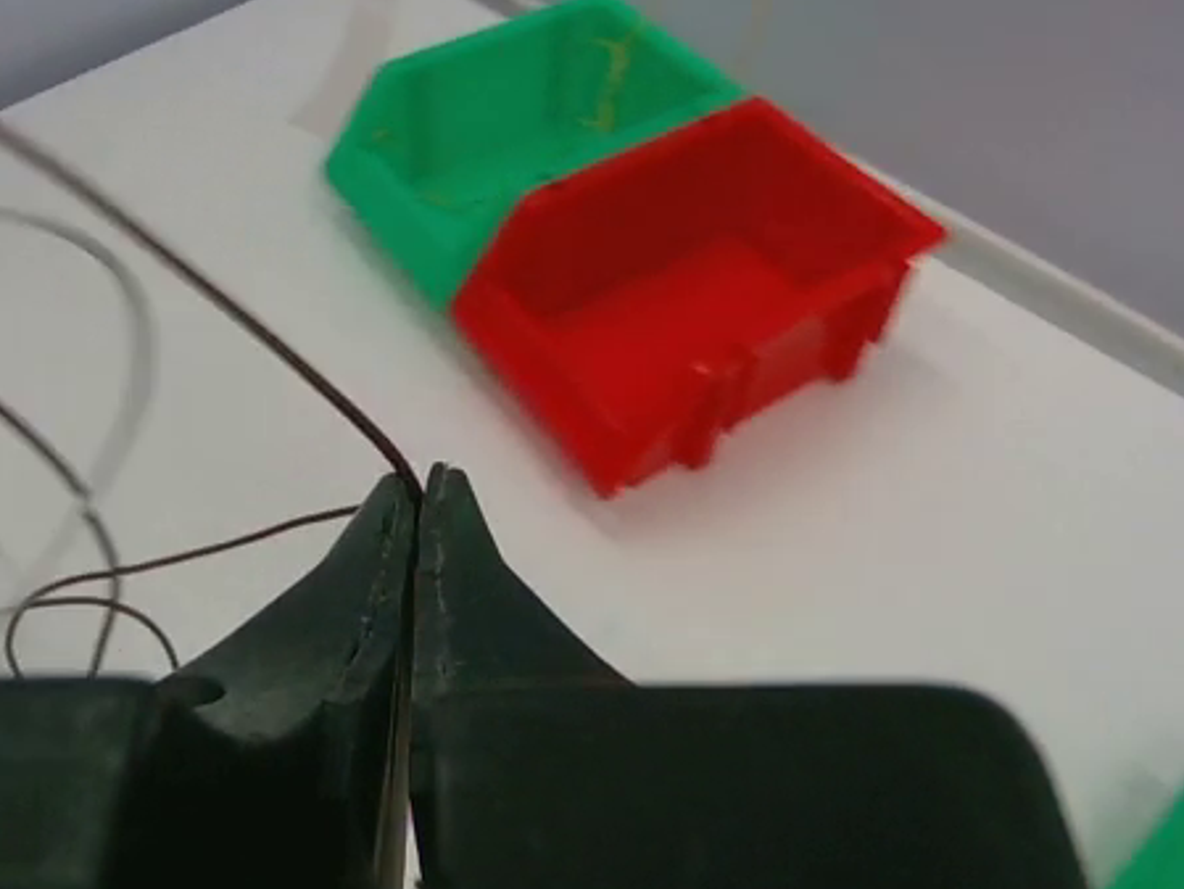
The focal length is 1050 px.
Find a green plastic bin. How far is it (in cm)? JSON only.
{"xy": [494, 114], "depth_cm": 56.4}
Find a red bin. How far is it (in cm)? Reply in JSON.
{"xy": [715, 267], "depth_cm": 52.3}
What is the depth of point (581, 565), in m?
0.42
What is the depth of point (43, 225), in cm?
55.0
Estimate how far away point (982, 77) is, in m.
0.52
